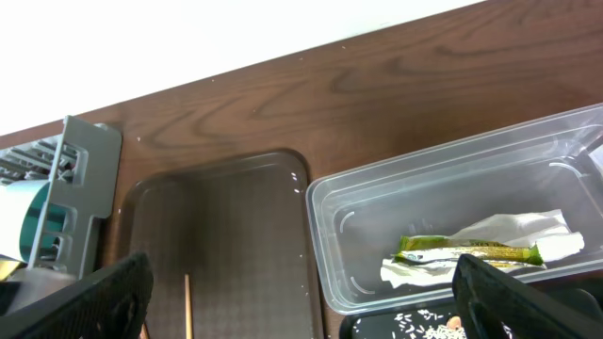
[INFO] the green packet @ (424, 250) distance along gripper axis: 18.6 cm
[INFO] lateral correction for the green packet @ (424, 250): Right
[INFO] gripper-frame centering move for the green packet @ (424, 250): Right: 13.1 cm; down: 14.1 cm
